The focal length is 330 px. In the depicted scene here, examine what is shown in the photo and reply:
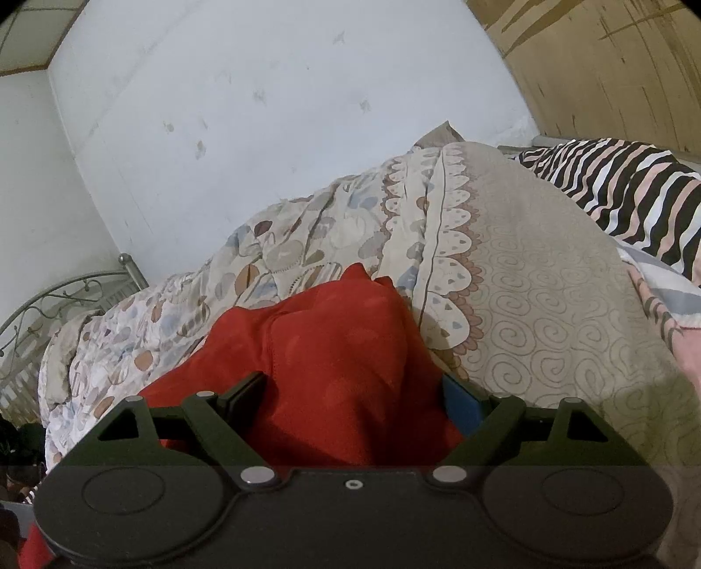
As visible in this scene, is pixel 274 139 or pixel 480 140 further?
pixel 274 139

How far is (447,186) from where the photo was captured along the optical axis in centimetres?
39.5

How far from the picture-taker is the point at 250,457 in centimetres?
6.5

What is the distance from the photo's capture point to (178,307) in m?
0.614

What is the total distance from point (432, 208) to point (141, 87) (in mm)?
1875

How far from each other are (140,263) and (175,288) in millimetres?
1517

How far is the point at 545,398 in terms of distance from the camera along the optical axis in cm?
11.5

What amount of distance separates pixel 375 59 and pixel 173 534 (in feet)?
4.751

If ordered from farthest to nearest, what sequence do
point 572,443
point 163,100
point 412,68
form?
point 163,100 > point 412,68 > point 572,443

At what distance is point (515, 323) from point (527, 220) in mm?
148

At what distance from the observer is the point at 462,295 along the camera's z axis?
0.212m

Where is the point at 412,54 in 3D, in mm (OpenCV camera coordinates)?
(228, -988, 1021)

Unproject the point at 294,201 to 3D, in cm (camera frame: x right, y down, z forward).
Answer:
(-13.7, -23.0, 71.5)

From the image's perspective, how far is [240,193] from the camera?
4.786 ft

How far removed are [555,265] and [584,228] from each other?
0.082 metres

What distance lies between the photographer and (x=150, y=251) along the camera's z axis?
5.691 feet

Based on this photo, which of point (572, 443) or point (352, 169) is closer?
point (572, 443)

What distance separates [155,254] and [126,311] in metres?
1.130

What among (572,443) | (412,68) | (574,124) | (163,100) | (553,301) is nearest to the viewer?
(572,443)

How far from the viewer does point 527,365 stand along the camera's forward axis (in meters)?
0.136

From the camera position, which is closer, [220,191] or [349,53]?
[349,53]

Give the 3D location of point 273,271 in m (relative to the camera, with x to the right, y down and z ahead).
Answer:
(-0.125, -0.047, 0.491)

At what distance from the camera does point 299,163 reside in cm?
134.4
